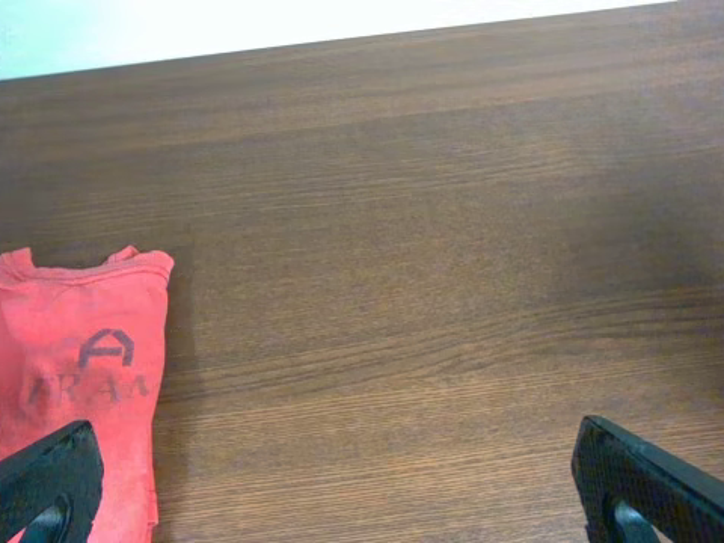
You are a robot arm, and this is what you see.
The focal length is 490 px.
true distance the surface at (x=391, y=160) to the surface at (x=546, y=68)	22.0 centimetres.
deeper object, the surface at (x=546, y=68) vs the surface at (x=442, y=460)	The surface at (x=546, y=68).
the surface at (x=62, y=157) depth (from camera)	47.5 centimetres.
camera distance the surface at (x=189, y=71) minus the surface at (x=391, y=160)	7.7 centimetres.
the surface at (x=617, y=257) vs the surface at (x=50, y=469) nearer camera	The surface at (x=50, y=469).
